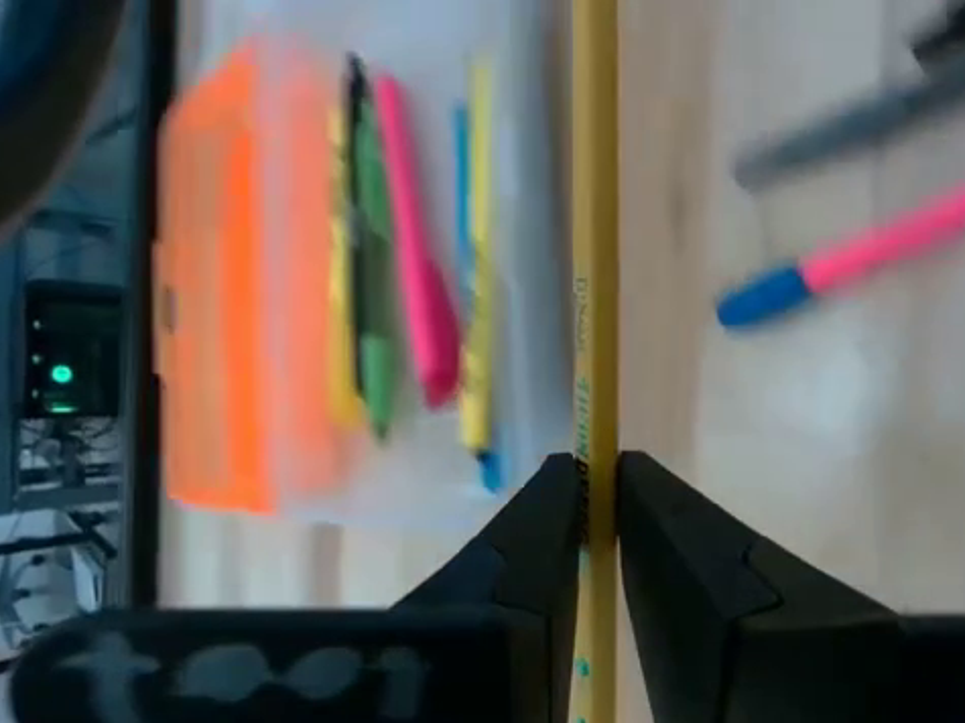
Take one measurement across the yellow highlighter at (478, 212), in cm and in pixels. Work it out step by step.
Physical span: about 12.1 cm
Endpoints: (474, 453), (481, 61)
Apparent span = sqrt((481 - 474)^2 + (453 - 61)^2) = 392 px
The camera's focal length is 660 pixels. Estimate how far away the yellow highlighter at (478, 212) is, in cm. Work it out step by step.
Distance = focal length * physical span / apparent span = 660 * 12.1 / 392 = 20.4 cm
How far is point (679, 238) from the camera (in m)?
0.187
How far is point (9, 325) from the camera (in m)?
2.229
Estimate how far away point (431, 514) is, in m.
0.216
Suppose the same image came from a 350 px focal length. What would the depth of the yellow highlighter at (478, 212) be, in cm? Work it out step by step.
Distance = focal length * physical span / apparent span = 350 * 12.1 / 392 = 10.8 cm
